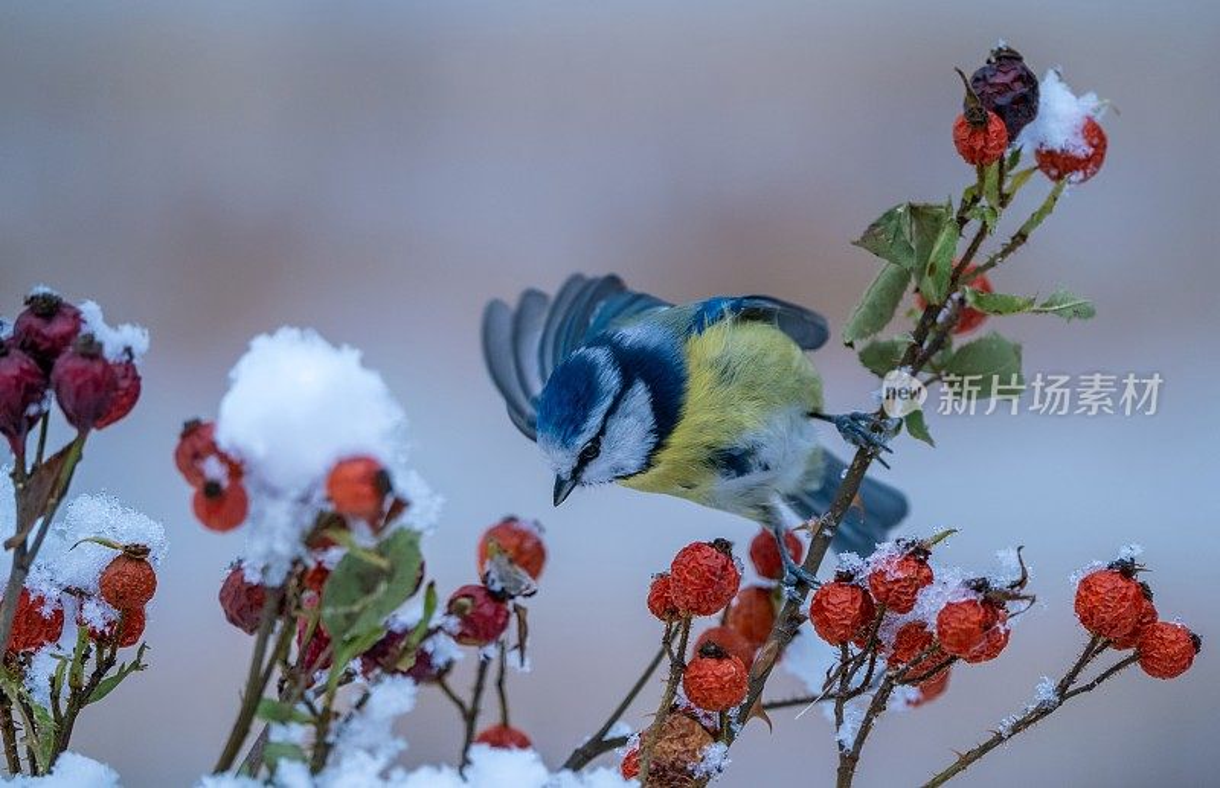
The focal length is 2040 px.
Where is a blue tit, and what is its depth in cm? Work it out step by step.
Pixel: (680, 401)
Edge pixels: (485, 325), (906, 505)
Span in pixels = √((906 - 485)² + (505 - 325)²) = 458 px
Real span ≈ 12.3 cm
Depth = focal length · real span / span in pixels = 2040 · 12.3 / 458 = 54.8 cm
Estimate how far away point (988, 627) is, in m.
0.339
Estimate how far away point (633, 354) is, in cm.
55.0
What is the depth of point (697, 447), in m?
0.535
